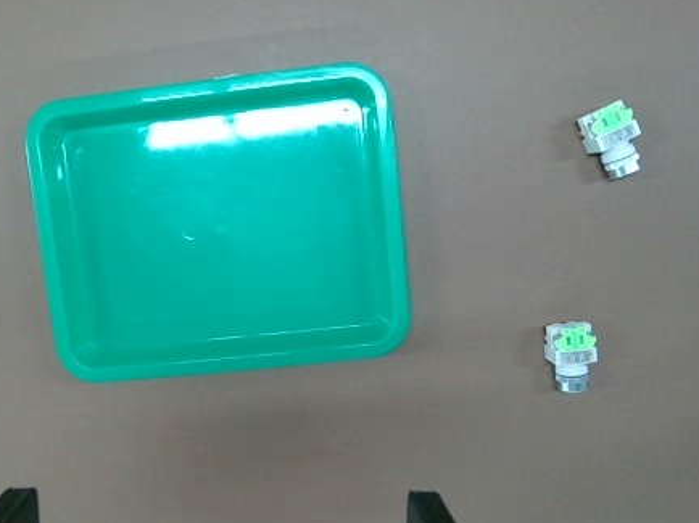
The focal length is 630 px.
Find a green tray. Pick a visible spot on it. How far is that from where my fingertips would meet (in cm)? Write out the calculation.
Where the fingertips would meet: pixel (225, 505), depth ≈ 16.4 cm
Green tray: pixel (221, 214), depth ≈ 60.5 cm
Ahead = object depth − fingertip depth = 60.5 − 16.4 = 44.1 cm
Right of the fingertips ≈ -3.1 cm
Down from the fingertips ≈ -11.5 cm
Straight-line distance = √(ahead² + right² + down²) = √(44.1² + (-3.1)² + (-11.5)²) = 45.7 cm
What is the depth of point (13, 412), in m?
0.650
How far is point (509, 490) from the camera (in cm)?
62.5
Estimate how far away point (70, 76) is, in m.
0.597
